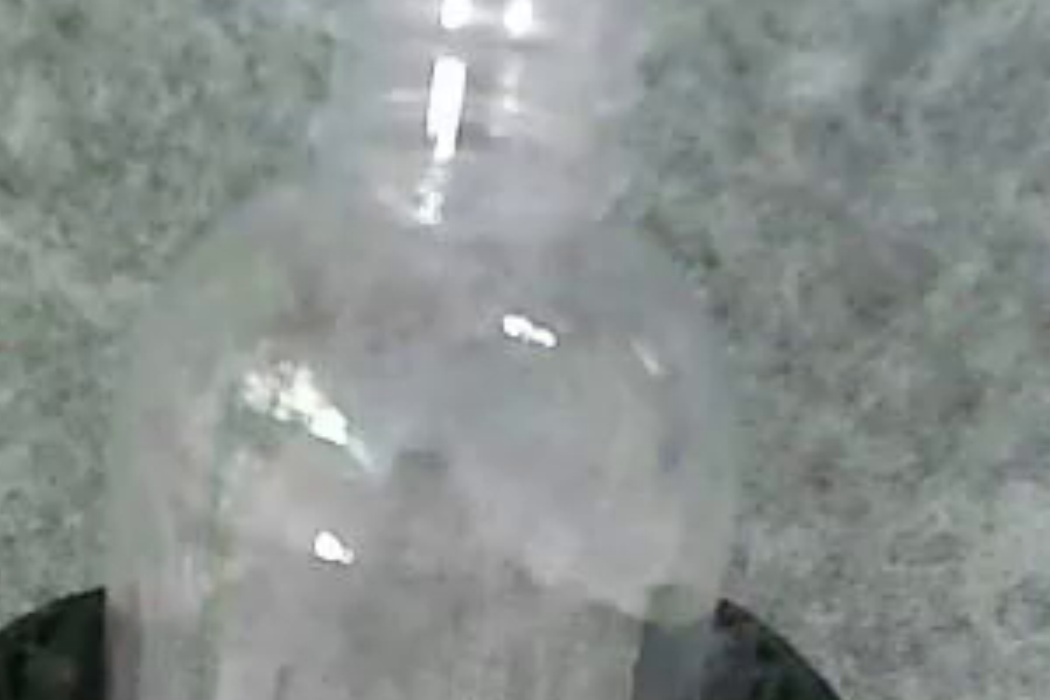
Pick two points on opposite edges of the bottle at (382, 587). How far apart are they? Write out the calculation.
Physical size ≈ 4.7 cm
Edges: (110, 572), (707, 606)
Size in the image = sqrt((707 - 110)^2 + (606 - 572)^2) = 598 px
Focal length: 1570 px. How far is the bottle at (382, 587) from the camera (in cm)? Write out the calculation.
Distance from the camera = focal length * physical size / size in the image = 1570 * 4.7 / 598 = 12.3 cm
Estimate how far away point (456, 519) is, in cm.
11.8
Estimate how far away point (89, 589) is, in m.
0.13
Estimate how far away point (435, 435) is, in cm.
11.5
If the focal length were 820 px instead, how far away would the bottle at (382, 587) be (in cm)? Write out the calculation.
Distance from the camera = focal length * physical size / size in the image = 820 * 4.7 / 598 = 6.4 cm
